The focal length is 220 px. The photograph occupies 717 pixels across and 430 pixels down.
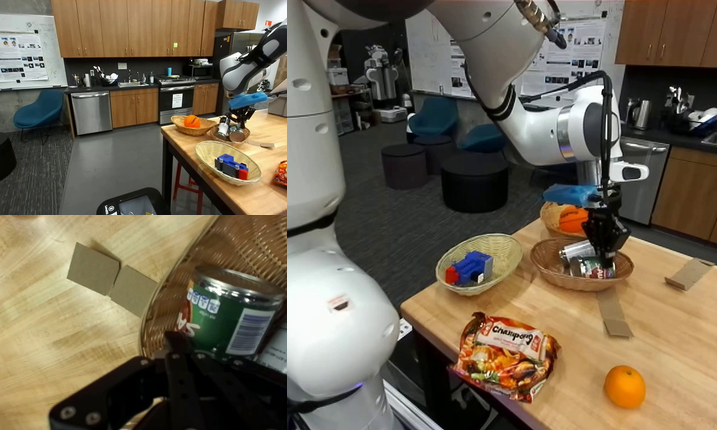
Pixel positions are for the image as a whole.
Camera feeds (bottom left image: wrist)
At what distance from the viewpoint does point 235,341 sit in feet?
0.50

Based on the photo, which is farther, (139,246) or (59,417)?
(139,246)

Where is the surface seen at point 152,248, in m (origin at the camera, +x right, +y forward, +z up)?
(0.008, 0.216, 0.073)

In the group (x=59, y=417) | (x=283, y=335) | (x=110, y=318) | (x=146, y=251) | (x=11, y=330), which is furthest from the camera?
(x=11, y=330)

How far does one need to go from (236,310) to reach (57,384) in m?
0.29

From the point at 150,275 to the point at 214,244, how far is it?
6.7 centimetres

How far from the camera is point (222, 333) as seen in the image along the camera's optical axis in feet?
0.49

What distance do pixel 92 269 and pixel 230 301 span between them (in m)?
0.15

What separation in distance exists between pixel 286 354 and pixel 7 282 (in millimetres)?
317

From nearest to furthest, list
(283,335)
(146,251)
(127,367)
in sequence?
(127,367)
(283,335)
(146,251)

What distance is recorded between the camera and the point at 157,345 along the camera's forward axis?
20.8cm

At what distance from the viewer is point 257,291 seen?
0.14 m

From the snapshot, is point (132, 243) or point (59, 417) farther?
point (132, 243)

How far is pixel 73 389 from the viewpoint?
0.32m

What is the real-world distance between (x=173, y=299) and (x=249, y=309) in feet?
0.22

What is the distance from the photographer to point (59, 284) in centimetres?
26.4

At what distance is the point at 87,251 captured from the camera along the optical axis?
227 mm

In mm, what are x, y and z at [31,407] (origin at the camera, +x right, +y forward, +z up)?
(-194, 373, -147)

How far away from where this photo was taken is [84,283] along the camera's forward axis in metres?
0.24

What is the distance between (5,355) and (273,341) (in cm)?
36.4

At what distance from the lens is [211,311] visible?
0.15m

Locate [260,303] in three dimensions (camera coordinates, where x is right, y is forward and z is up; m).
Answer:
(0.075, 0.144, 0.012)

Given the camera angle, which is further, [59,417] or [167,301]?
[167,301]
